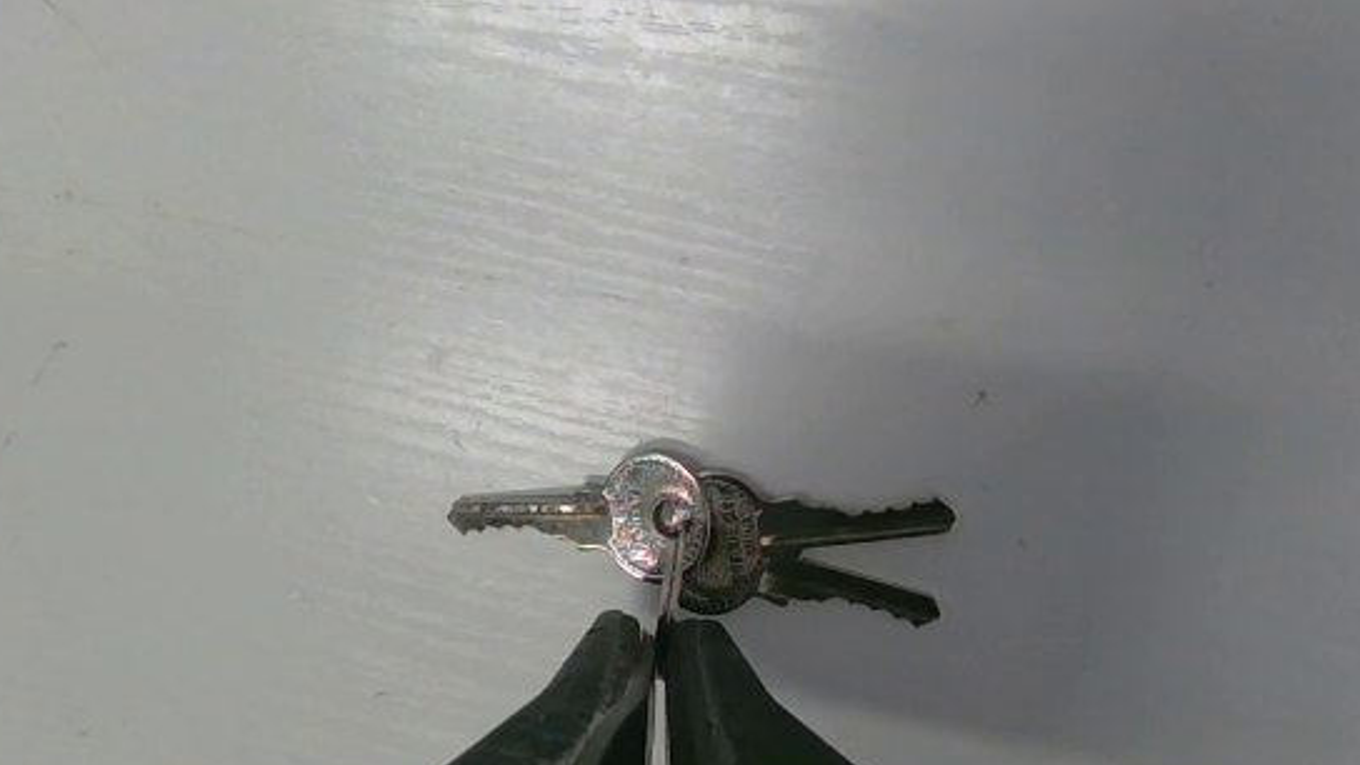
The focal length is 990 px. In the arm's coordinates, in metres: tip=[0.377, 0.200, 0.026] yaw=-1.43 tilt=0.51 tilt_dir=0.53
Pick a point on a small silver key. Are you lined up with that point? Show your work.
Small silver key: at (608, 513)
Where the gripper would land: (674, 599)
Gap right in the picture ~ -0.011 m
Gap up in the picture ~ 0.015 m
Picture right, in the arm's axes = (cos(yaw), sin(yaw)) = (cos(-1.43), sin(-1.43)) = (0.140, -0.990)
Picture up, in the arm's axes = (-sin(yaw), cos(yaw)) = (0.990, 0.140)
Move = gap right * picture right + gap up * picture up = -0.011 * (0.140, -0.990) + 0.015 * (0.990, 0.140) = (0.013, 0.013) m
New position = tip + move = (0.377, 0.200) + (0.013, 0.013) = (0.390, 0.213) m
Distance to move = sqrt(0.013**2 + 0.013**2) = 0.018 m
Lined up (within 0.02 m)? 0.018 < 0.02, so yes
